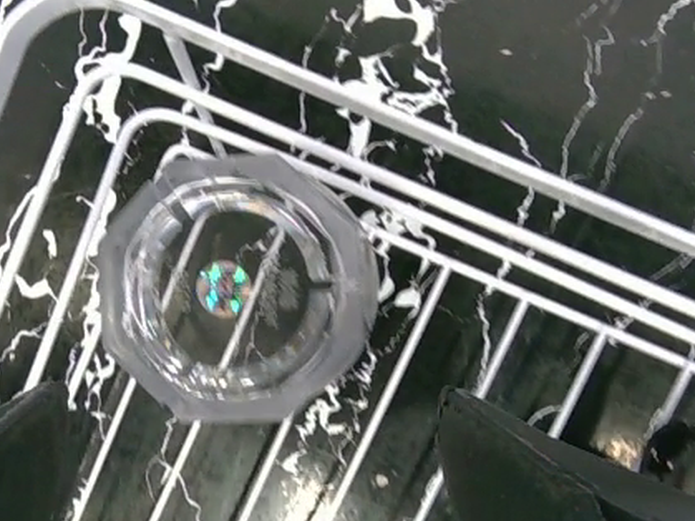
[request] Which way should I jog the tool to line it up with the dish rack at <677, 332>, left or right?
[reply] right
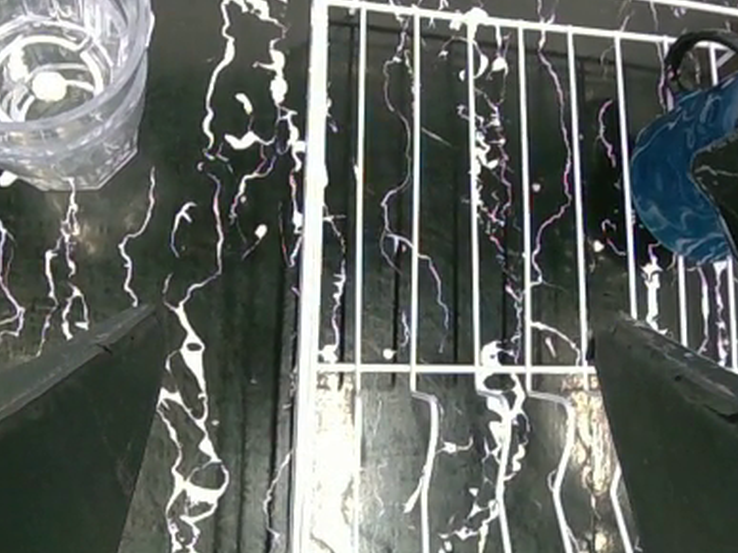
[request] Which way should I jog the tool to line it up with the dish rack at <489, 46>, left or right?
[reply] right
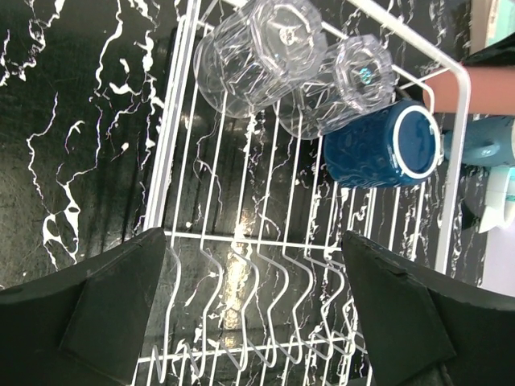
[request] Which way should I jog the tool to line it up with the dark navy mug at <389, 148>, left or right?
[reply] right
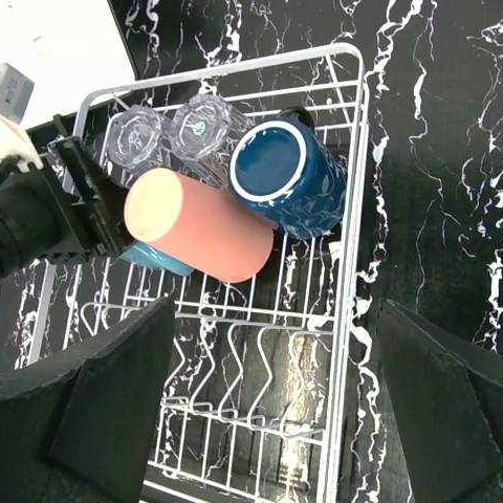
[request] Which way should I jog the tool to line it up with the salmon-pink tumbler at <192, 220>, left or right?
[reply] left
